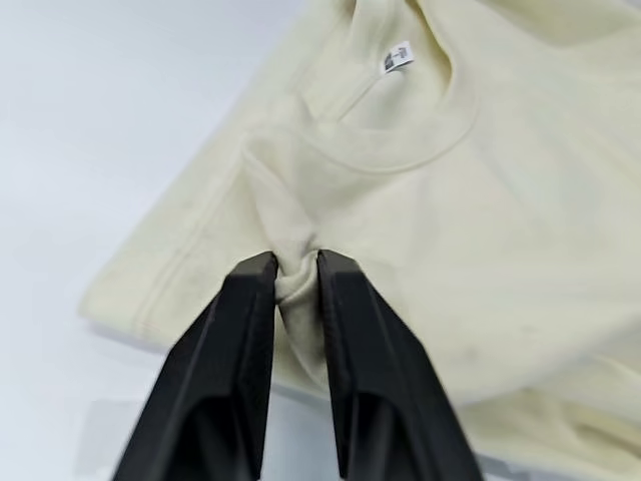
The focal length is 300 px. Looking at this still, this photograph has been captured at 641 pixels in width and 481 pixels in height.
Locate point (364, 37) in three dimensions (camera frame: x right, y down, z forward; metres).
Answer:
(0.025, -0.126, 0.176)

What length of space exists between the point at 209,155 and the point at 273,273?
0.206 ft

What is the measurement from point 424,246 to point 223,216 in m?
0.072

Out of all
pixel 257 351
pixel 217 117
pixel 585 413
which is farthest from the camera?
pixel 217 117

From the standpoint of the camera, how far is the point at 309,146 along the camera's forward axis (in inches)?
4.80

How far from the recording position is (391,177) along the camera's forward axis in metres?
0.121

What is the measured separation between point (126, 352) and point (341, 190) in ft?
0.292

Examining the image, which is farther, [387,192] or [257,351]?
[387,192]

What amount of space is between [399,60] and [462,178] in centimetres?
8.6

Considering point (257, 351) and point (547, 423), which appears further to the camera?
point (547, 423)

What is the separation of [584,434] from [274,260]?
11.4 cm

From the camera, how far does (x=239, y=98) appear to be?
0.464 ft

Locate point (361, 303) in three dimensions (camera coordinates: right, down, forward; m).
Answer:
(0.009, 0.011, 0.067)

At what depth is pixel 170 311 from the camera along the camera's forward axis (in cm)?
9.1

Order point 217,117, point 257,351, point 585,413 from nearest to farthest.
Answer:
point 257,351, point 585,413, point 217,117

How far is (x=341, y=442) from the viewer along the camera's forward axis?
0.063 meters

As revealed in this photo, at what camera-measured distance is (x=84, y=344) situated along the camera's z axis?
0.091 meters

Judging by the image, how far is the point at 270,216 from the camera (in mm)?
107

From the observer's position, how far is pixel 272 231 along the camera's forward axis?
0.105 m

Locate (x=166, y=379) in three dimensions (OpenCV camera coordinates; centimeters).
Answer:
(-3.0, 2.4, 6.0)

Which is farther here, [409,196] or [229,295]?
[409,196]

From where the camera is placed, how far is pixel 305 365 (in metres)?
0.084

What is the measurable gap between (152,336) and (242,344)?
0.043 metres
